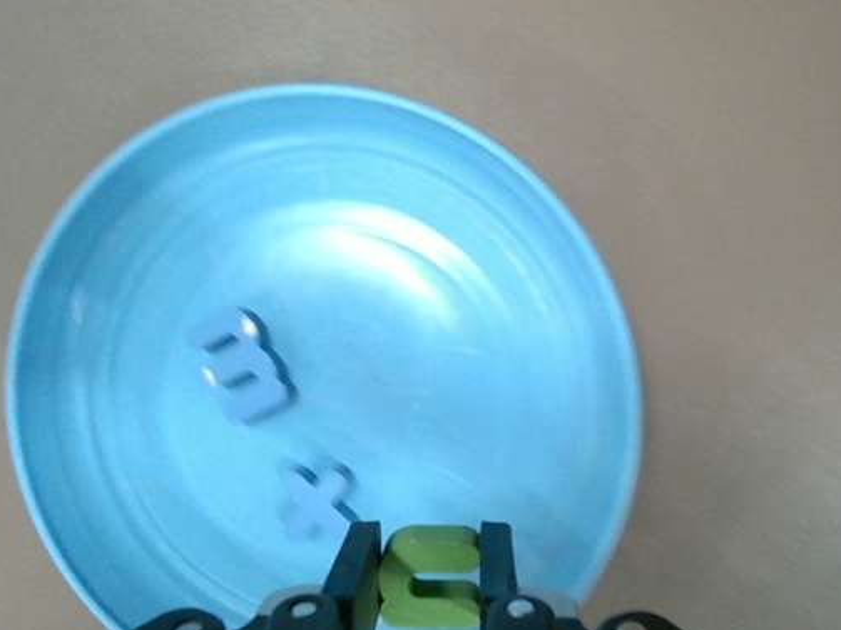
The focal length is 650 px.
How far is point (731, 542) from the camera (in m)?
0.216
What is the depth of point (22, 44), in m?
0.218
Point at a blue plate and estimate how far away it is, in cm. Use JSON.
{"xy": [131, 233], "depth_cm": 20.6}
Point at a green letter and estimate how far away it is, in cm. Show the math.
Position in the image: (433, 550)
Edges: (430, 525), (430, 629)
Apparent span = 629 - 525 = 104 px
Real span ~ 2.4 cm
Depth = focal length * real span / apparent span = 650 * 2.4 / 104 = 15.0 cm
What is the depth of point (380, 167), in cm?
20.2
